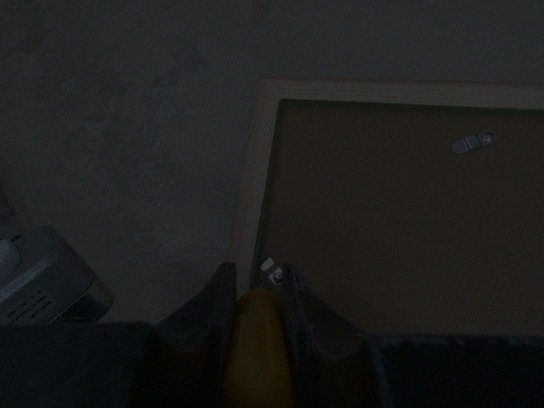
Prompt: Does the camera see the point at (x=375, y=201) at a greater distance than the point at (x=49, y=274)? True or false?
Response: true

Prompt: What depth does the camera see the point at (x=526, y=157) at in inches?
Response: 8.0 inches

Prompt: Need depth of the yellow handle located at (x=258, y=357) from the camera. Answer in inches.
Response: 3.5 inches

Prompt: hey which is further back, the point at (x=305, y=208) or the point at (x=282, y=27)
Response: the point at (x=282, y=27)

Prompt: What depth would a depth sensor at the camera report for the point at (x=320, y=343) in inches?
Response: 2.7 inches

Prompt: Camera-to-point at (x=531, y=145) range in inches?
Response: 8.0 inches

